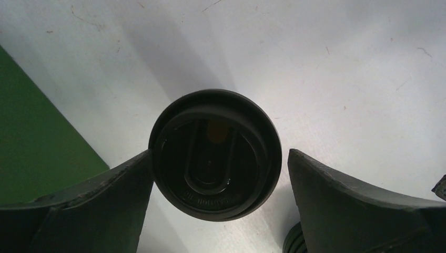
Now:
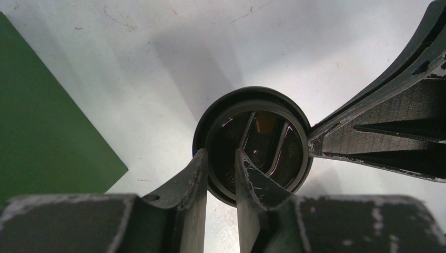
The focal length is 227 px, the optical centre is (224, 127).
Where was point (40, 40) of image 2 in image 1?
[16, 47]
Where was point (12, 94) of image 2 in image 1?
out of view
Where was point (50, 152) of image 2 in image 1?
[8, 161]
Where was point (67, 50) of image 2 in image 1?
[42, 54]
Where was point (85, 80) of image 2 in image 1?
[62, 83]
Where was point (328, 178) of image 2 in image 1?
hidden
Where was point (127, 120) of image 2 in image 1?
[105, 121]
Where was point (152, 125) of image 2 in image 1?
[129, 125]
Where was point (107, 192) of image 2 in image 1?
hidden
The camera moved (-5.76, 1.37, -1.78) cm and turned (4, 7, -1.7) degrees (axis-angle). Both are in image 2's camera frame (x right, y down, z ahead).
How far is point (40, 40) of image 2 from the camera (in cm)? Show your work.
Match in image 1: (16, 47)
Lens distortion: small
Corrected for the turn = (16, 47) rotated by (-4, -7, 1.7) degrees = (-33, 48)
Shift in x = -33 - 40 = -73 px
Pixels from centre = -33 - 224 = -257 px
Depth = (focal length * move right - pixels from centre * move ahead) / shift = (227 * (-5.76) - (-257) * (-1.78)) / (-73) = (-1307.52 - 457.46) / (-73) = -1764.98 / (-73) = 24.2 cm
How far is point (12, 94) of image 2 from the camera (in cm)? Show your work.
Match in image 1: out of view, so can't triangulate
Depth by eye: about 17.3 cm
